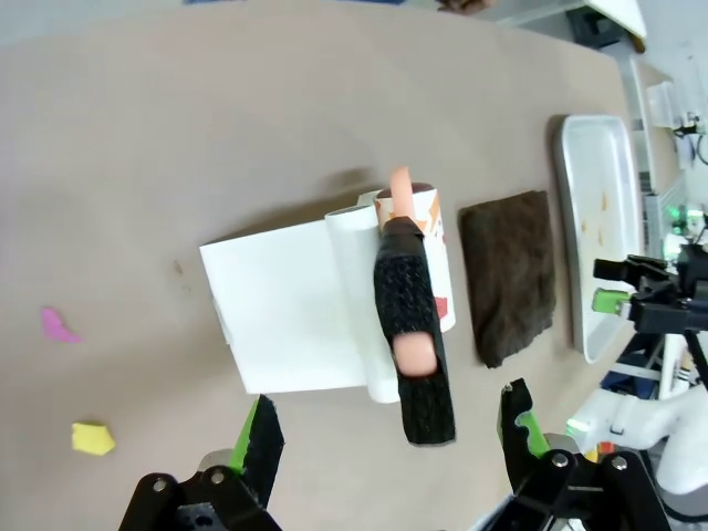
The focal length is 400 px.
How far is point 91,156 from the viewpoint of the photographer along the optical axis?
190 mm

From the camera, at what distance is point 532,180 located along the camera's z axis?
1.428ft

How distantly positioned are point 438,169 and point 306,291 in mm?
186

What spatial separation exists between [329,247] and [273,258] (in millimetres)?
34

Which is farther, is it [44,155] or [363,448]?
[363,448]

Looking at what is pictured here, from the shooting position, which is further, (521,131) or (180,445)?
(521,131)

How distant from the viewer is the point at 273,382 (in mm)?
248

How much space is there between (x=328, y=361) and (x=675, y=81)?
3.582 m

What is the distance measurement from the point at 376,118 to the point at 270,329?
18.1cm

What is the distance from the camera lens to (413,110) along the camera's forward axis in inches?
12.67

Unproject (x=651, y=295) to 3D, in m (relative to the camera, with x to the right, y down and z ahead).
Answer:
(0.294, 0.024, 0.322)

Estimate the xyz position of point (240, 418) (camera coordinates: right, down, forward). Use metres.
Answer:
(-0.078, 0.101, 0.257)

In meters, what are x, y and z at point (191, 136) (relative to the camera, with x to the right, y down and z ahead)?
(-0.100, -0.083, 0.224)

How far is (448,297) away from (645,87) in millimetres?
1747

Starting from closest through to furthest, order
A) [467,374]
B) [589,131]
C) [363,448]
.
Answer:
1. [363,448]
2. [467,374]
3. [589,131]

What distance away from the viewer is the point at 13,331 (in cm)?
16.9

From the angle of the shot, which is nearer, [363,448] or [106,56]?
[106,56]

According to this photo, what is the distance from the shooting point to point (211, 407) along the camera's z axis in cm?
24.4

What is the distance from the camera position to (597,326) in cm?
58.7

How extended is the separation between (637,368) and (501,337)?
6.616 feet

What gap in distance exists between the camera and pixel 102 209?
19.8 centimetres

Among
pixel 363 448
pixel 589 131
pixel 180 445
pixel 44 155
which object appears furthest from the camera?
pixel 589 131

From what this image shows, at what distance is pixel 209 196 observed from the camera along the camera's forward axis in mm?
235
